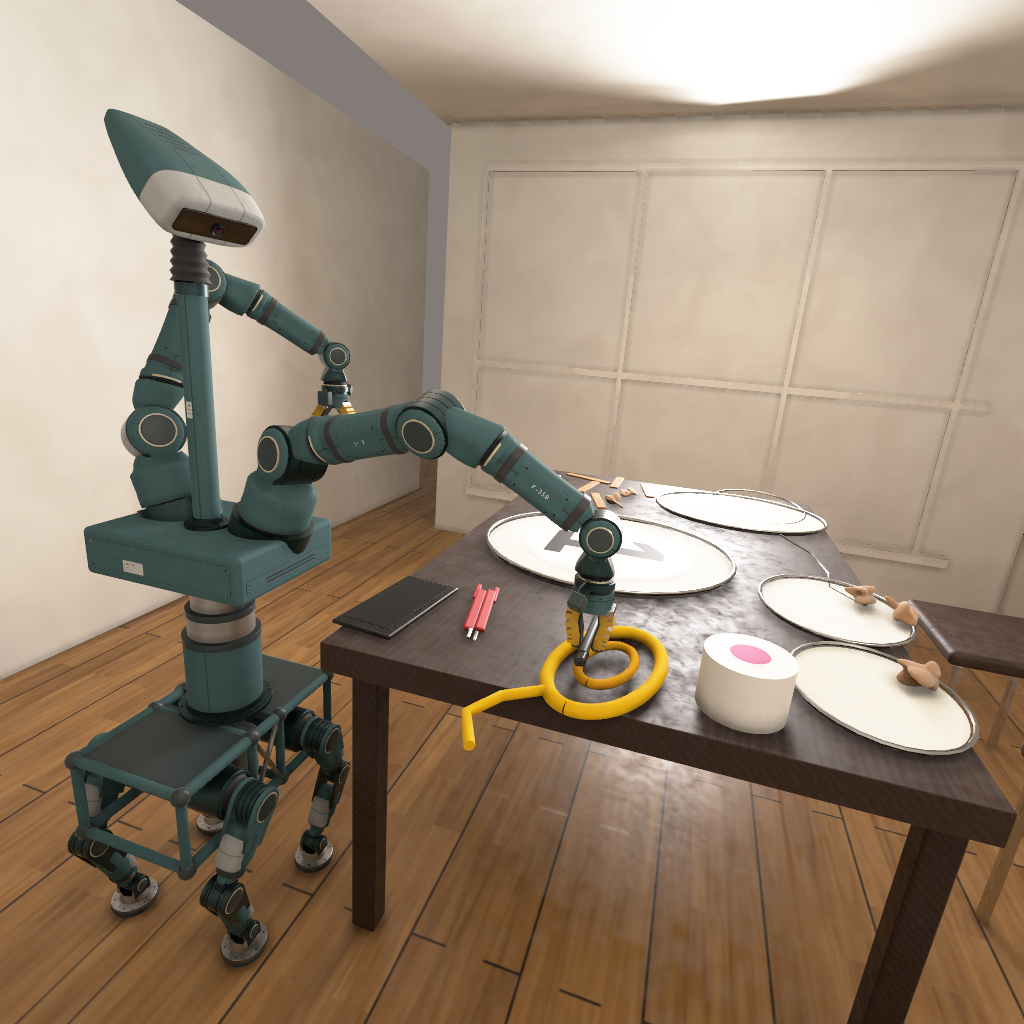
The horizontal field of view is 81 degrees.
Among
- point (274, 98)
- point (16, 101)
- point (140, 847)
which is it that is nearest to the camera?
point (140, 847)

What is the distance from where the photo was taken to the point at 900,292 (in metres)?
3.134

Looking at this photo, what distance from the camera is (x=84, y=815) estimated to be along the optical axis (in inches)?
47.83

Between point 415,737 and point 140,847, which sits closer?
point 140,847

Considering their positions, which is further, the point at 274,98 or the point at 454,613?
the point at 274,98

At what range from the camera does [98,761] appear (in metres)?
1.178

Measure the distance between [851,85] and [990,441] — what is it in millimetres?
1925

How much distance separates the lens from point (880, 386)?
128.54 inches

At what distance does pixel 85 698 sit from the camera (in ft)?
7.034

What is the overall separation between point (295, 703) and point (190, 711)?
220mm

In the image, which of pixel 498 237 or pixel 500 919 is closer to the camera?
pixel 500 919

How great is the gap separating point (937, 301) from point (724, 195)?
1.244m

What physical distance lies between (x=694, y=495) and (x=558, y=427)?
4.999 feet

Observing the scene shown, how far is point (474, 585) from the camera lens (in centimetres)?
143.7

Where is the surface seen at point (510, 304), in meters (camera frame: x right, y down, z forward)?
(-0.010, -1.319, 3.770)

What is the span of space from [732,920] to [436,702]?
3.916 feet

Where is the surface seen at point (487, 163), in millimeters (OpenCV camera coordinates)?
(-149, -2118, 3605)

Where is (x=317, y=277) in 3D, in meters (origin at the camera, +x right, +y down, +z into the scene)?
(-1.178, -1.420, 3.593)

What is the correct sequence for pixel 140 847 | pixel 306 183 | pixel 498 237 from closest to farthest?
pixel 140 847 → pixel 306 183 → pixel 498 237

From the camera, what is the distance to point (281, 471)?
45.00 inches

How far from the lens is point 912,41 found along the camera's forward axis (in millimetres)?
2331

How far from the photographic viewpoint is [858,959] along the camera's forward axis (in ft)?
4.652

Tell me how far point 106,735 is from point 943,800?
1519 mm
